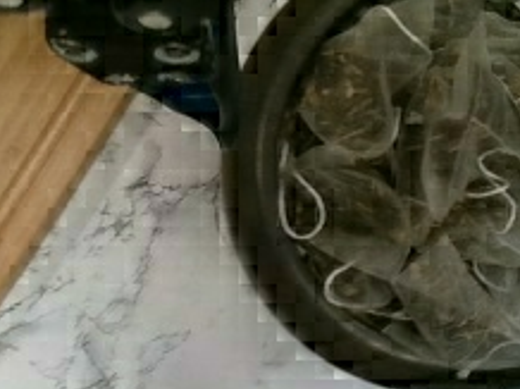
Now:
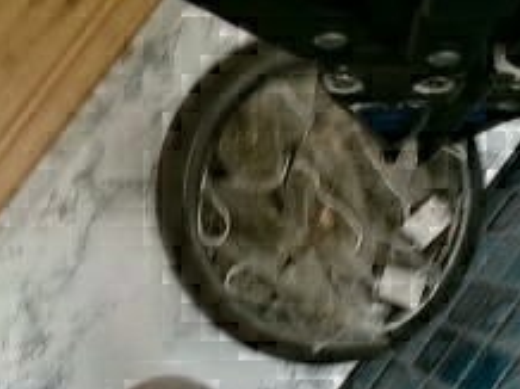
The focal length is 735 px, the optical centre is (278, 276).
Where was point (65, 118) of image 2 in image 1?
[110, 110]
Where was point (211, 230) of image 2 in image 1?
[299, 221]
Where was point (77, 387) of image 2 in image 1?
out of view
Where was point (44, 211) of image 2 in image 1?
[96, 228]
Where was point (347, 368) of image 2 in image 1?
out of view
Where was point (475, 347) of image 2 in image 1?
out of view
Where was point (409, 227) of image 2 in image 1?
out of view
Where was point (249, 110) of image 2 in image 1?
[340, 47]
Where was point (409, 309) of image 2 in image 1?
out of view
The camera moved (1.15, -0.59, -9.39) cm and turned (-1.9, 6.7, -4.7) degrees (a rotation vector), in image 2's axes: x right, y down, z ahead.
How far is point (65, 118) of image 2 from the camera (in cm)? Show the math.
Match in image 1: (110, 110)
Lens distortion: small
Corrected for the turn = (110, 110) rotated by (1.9, -6.7, 4.7) degrees = (31, 61)
Disparity in y = 61 - 118 = -57 px
Pixels from centre = 61 - 276 = -215 px
Depth = (focal length × move down - pixels from centre × move ahead) / disparity = (735 × (-0.59) - (-215) × (-9.39)) / (-57) = (-433.65 - 2018.85) / (-57) = -2452.5 / (-57) = 43.0 cm
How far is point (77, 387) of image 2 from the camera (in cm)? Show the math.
Match in image 1: out of view, so can't triangulate
Estimated depth ≈ 46.7 cm
